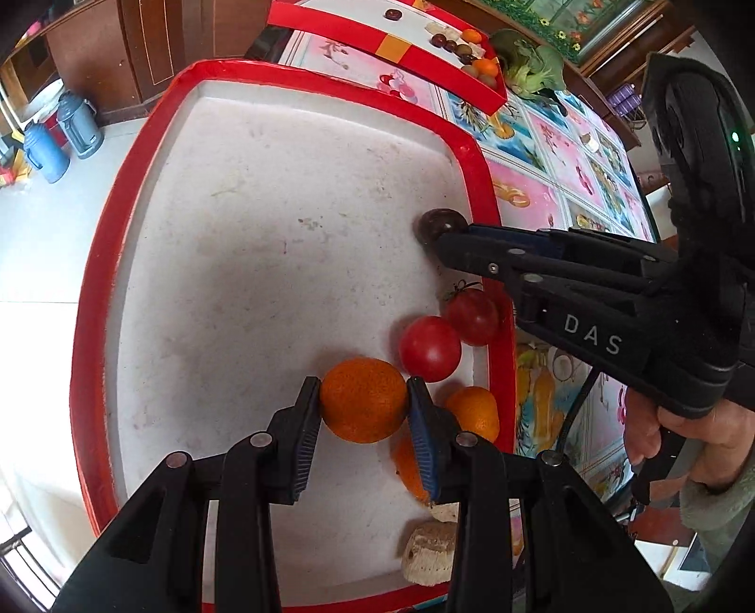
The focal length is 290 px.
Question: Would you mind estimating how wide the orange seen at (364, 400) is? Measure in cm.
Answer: My estimate is 3.3 cm.

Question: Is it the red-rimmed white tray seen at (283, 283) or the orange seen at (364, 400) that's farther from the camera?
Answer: The red-rimmed white tray.

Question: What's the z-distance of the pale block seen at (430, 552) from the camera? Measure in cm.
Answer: It's roughly 10.4 cm from the lens.

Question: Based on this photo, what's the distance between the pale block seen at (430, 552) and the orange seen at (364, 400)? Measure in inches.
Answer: 3.7 in

